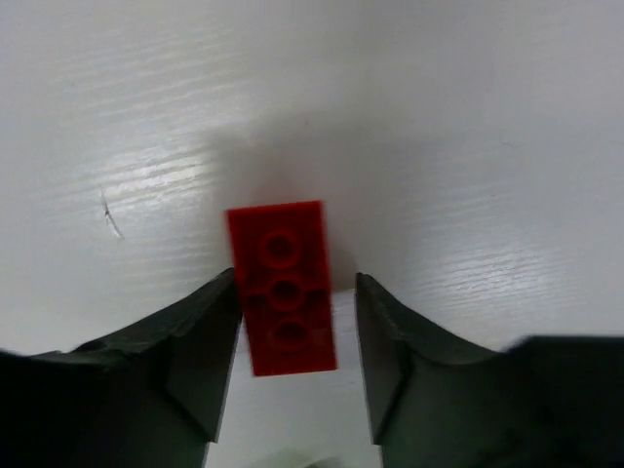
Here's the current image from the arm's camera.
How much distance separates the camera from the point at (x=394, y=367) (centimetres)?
About 7.5 centimetres.
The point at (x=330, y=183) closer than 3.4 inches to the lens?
No
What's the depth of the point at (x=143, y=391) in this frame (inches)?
It's 2.5 inches away.
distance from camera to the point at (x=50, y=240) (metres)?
Estimated at 0.144 metres.
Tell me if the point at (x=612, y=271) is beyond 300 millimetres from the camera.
No
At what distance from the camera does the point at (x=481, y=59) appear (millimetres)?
I'd estimate 133 millimetres.
